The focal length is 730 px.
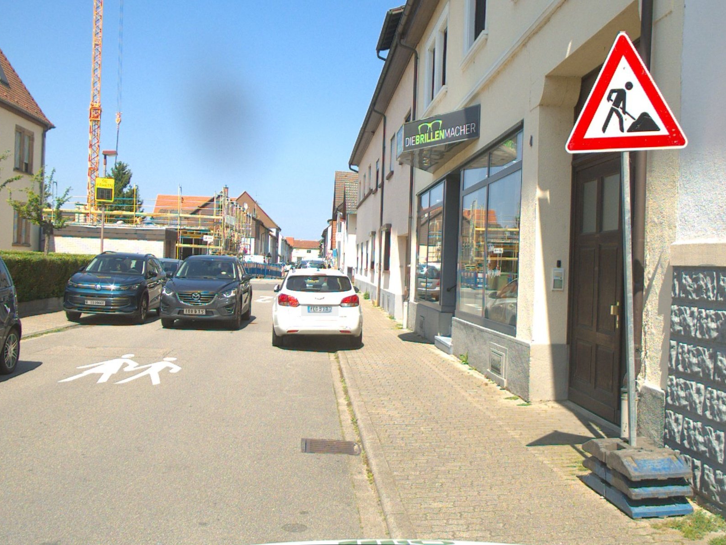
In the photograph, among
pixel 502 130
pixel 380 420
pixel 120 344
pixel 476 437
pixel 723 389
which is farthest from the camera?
pixel 120 344

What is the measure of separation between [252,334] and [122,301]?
3440 mm

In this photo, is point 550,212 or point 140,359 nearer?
point 550,212

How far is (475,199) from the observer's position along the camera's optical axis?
12873mm

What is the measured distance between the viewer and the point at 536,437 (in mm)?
6780

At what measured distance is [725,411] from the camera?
4502 millimetres

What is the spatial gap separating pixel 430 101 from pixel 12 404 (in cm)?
1217

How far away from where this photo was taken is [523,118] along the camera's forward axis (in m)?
9.18

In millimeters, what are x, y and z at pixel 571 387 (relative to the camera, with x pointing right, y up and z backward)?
(2384, -1247, -8409)

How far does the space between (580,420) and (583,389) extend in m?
0.76

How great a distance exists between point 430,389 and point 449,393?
34 centimetres

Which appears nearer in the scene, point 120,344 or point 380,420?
point 380,420

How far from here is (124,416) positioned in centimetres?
730

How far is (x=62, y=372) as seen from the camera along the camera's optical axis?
998 cm

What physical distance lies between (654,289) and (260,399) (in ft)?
15.7

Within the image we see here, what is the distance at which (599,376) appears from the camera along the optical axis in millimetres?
7721

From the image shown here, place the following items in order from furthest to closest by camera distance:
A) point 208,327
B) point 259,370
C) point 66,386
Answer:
point 208,327, point 259,370, point 66,386

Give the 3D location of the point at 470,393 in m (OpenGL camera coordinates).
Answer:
(1.33, -1.43, -9.03)

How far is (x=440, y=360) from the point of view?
12198 mm

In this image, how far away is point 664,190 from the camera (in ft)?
17.9

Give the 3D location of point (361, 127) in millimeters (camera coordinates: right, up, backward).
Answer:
(-73, 6096, -32395)

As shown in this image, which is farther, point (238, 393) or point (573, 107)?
point (238, 393)

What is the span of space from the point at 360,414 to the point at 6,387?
14.1 feet
